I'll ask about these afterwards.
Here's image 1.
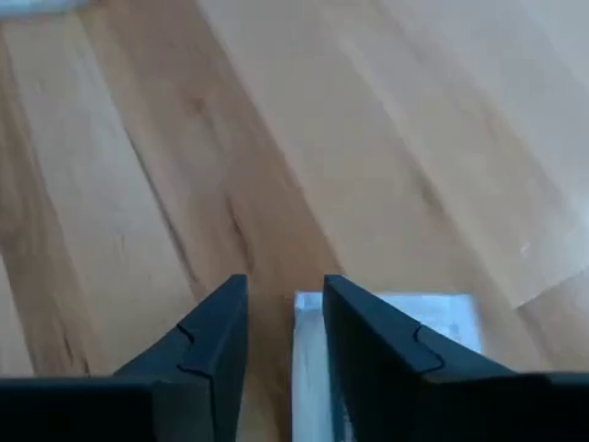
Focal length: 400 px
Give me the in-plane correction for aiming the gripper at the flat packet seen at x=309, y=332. 5 millimetres to the right and 13 millimetres down to line up with the flat packet seen at x=309, y=332.
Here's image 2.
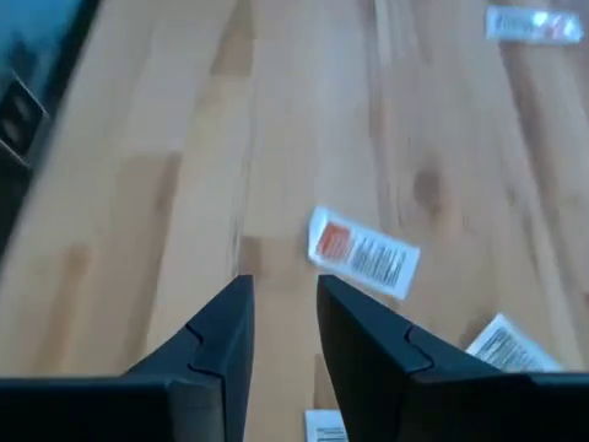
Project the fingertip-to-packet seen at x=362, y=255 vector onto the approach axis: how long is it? 114 millimetres from the fingertips.
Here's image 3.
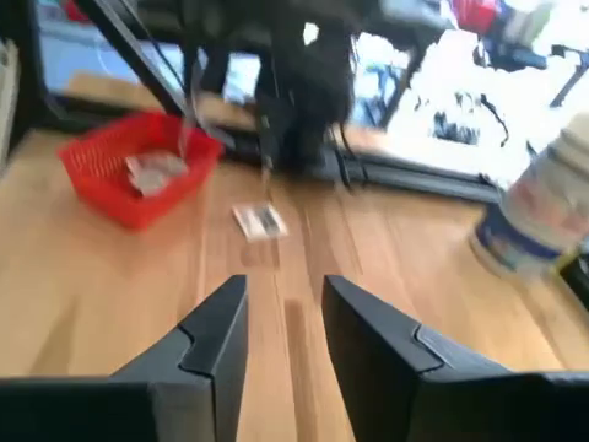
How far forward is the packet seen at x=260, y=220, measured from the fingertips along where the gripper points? The packet seen at x=260, y=220 is 360 millimetres ahead.
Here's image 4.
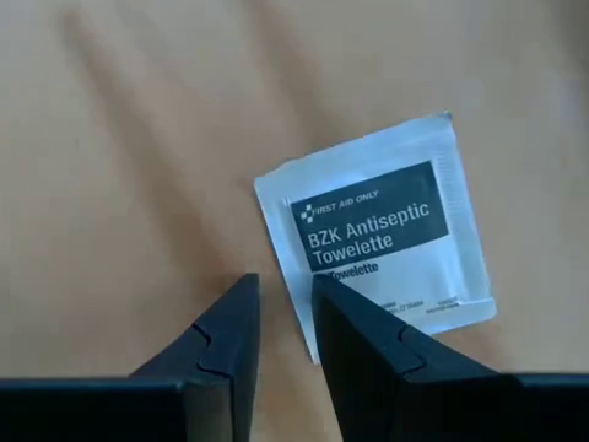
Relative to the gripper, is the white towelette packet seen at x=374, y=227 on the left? No.
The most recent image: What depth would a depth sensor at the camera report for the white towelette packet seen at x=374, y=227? Its depth is about 94 millimetres.
